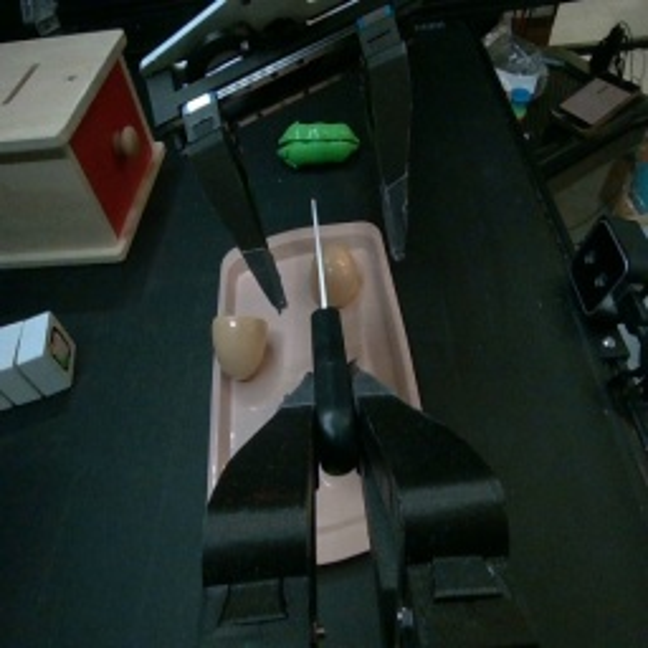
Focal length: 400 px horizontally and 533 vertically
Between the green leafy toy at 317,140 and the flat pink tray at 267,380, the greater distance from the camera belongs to the green leafy toy.
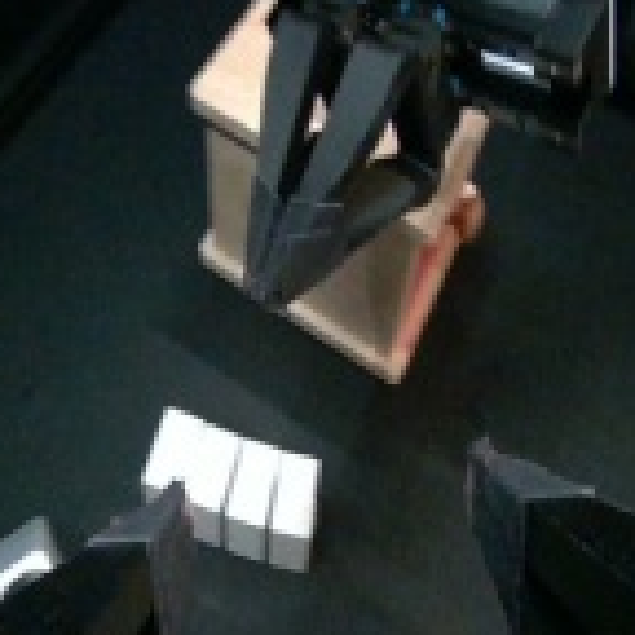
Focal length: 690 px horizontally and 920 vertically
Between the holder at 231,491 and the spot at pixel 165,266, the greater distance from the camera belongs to the spot at pixel 165,266.
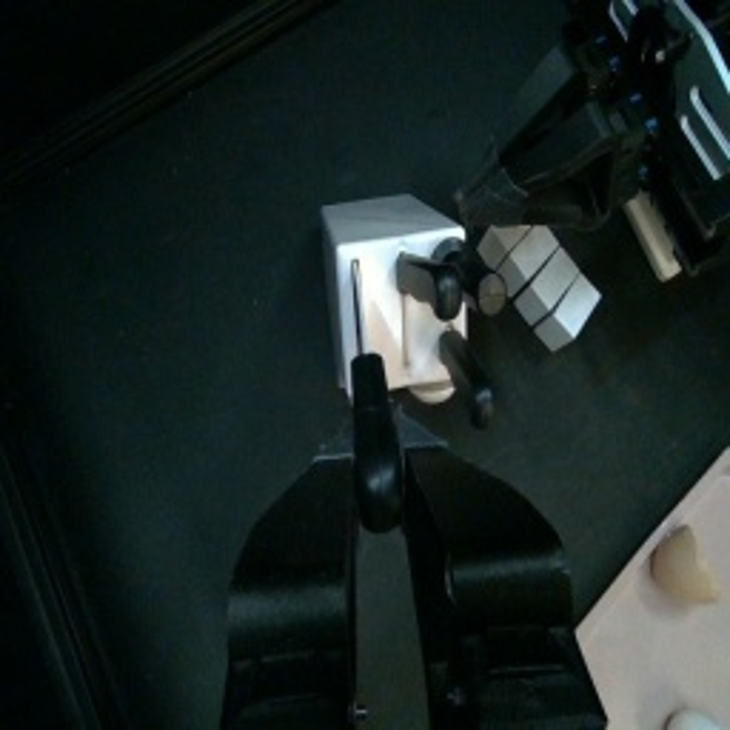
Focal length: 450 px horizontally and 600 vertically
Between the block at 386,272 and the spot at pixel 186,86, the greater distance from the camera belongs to the spot at pixel 186,86.
